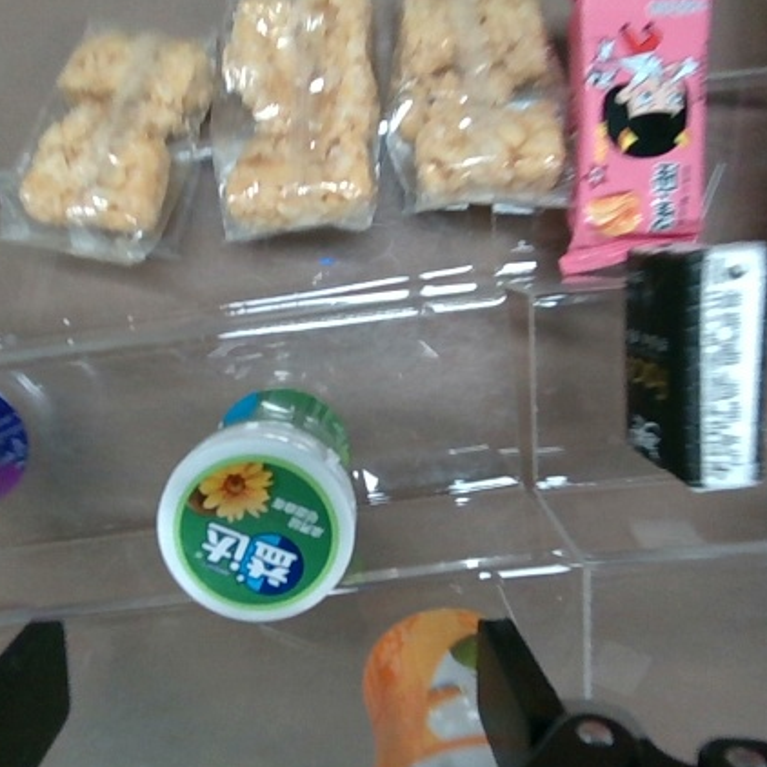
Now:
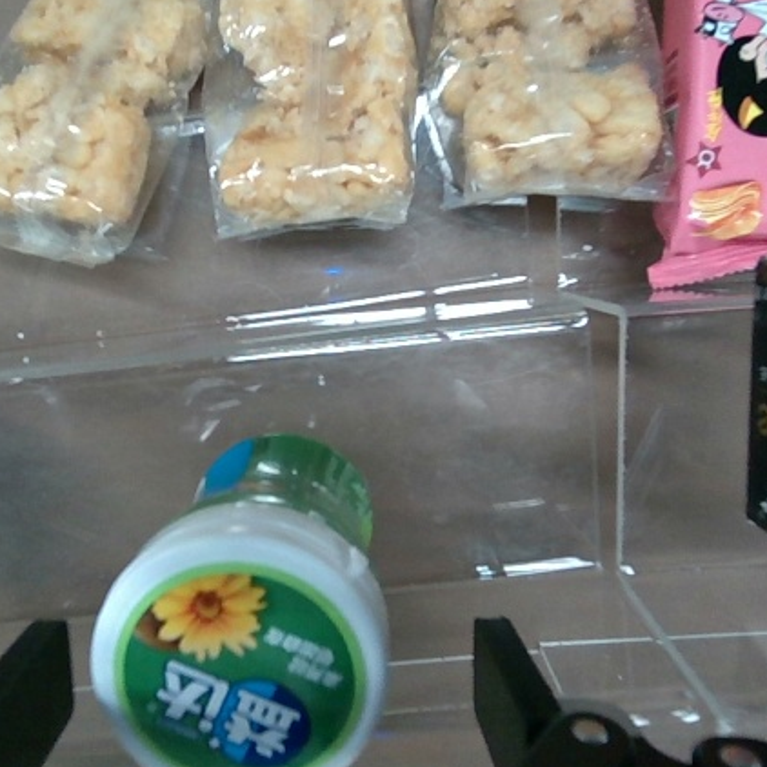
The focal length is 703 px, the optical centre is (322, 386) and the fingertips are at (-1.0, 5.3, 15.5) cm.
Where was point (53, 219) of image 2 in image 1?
[98, 228]
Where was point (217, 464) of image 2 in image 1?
[231, 411]
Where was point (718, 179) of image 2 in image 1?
[606, 190]
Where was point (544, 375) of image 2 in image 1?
[474, 340]
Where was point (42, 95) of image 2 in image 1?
[85, 130]
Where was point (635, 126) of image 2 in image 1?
[544, 150]
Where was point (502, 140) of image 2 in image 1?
[443, 162]
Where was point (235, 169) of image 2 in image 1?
[238, 187]
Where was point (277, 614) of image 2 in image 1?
[280, 488]
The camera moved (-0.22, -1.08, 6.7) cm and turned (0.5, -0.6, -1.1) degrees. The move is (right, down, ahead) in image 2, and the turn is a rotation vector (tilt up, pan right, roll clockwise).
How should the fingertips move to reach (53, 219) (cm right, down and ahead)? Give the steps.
In image 1: (98, 228)
Lens distortion: small
Corrected for the turn = (98, 228) rotated by (-0.5, 0.6, 1.1) degrees = (110, 231)
Parallax in x = 110 - 53 = 57 px
Pixels from centre = 110 - 322 = -212 px
Depth = (focal length × move right - pixels from centre × move ahead) / parallax = (703 × (-0.22) - (-212) × 6.7) / 57 = (-154.66 - (-1420.4)) / 57 = 1265.74 / 57 = 22.2 cm
Right of the camera = (x - centre x) × depth / focal length = (53 - 322) × 22.2 / 703 = -8.5 cm
Down from the camera = (y - centre y) × depth / focal length = (219 - 386) × 22.2 / 703 = -5.3 cm
From the fingertips = (right, down, depth) - fingertips = (-8.5, -5.3, 22.2) - (-1.0, 5.3, 15.5) = (-7.5, -10.6, 6.7) cm
Between the fingers? no
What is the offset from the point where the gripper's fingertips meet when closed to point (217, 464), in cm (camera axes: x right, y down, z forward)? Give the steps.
In image 1: (231, 411)
Lens distortion: small
Corrected for the turn = (231, 411) rotated by (-0.5, 0.6, 1.1) degrees = (238, 415)
Parallax in y = 415 - 464 = -49 px
Pixels from centre = 415 - 386 = 29 px
Depth = (focal length × move down - pixels from centre × move ahead) / parallax = (703 × (-1.08) - 29 × 6.7) / (-49) = (-759.24 - 194.3) / (-49) = -953.54 / (-49) = 19.5 cm
Right of the camera = (x - centre x) × depth / focal length = (217 - 322) × 19.5 / 703 = -2.9 cm
Down from the camera = (y - centre y) × depth / focal length = (464 - 386) × 19.5 / 703 = 2.2 cm
From the fingertips = (right, down, depth) - fingertips = (-2.9, 2.2, 19.5) - (-1.0, 5.3, 15.5) = (-1.9, -3.1, 4.0) cm
Between the fingers? no
